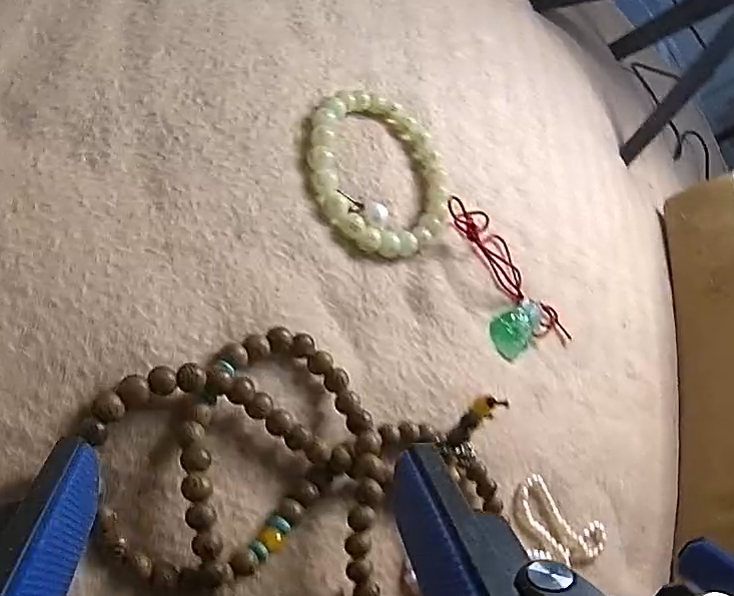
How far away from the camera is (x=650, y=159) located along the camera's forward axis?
42.4 centimetres

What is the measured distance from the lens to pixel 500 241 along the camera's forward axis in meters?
0.24

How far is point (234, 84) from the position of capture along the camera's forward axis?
0.17 m

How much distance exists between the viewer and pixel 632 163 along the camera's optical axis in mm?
390

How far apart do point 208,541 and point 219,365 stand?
42 mm

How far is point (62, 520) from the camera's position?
0.290 ft

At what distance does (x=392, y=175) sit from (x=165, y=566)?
0.14 metres

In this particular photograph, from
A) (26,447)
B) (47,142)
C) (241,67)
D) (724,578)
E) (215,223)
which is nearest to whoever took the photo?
(26,447)

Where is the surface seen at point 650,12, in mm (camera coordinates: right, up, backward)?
(402, 374, -711)

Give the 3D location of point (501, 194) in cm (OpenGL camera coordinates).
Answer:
(5.7, 4.2, -25.2)

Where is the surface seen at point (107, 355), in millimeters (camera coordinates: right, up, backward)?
(-57, -13, -127)

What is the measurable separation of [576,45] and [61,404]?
1.328 feet

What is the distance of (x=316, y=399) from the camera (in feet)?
0.53

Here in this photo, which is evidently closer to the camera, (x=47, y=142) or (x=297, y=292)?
(x=47, y=142)

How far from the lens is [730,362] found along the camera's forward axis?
302 millimetres

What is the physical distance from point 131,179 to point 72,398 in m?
0.06

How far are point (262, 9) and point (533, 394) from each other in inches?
6.63

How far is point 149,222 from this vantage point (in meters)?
0.14

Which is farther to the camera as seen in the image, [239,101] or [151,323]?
[239,101]

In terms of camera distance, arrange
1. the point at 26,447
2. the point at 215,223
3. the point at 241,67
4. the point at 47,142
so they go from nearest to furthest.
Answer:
1. the point at 26,447
2. the point at 47,142
3. the point at 215,223
4. the point at 241,67

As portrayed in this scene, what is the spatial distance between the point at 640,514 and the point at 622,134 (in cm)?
25.3

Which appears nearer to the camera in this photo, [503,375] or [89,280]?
[89,280]

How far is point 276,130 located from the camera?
18.0cm
